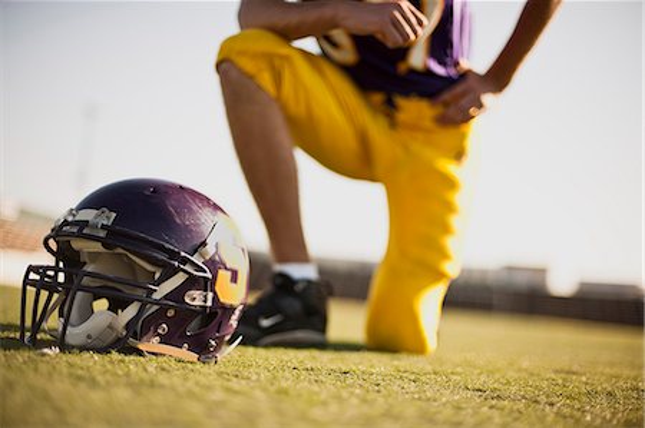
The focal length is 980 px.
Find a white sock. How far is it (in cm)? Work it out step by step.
Pixel: (298, 271)
Edges: (274, 266), (318, 274)
Size in the image = √((318 − 274)² + (274 − 266)²) = 45 px
Real size ≈ 7.9 cm
Depth = focal length × real size / size in the image = 980 × 7.9 / 45 = 172.0 cm
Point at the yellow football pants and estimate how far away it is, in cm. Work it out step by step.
Pixel: (376, 159)
Edges: (264, 30), (436, 345)
Size in the image = √((436 − 264)² + (345 − 30)²) = 359 px
Real size ≈ 68.2 cm
Depth = focal length × real size / size in the image = 980 × 68.2 / 359 = 186.2 cm
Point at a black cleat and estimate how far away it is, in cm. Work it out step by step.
Pixel: (287, 315)
Edges: (234, 335), (330, 292)
Size in the image = √((330 − 234)² + (335 − 292)²) = 105 px
Real size ≈ 18.2 cm
Depth = focal length × real size / size in the image = 980 × 18.2 / 105 = 169.9 cm
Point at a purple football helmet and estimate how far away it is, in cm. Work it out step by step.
Pixel: (141, 274)
Edges: (23, 282), (247, 265)
Size in the image = √((247 − 23)² + (282 − 265)²) = 225 px
Real size ≈ 29.9 cm
Depth = focal length × real size / size in the image = 980 × 29.9 / 225 = 130.2 cm
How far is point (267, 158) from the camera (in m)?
1.71
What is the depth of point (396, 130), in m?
1.92
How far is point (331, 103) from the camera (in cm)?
184.3
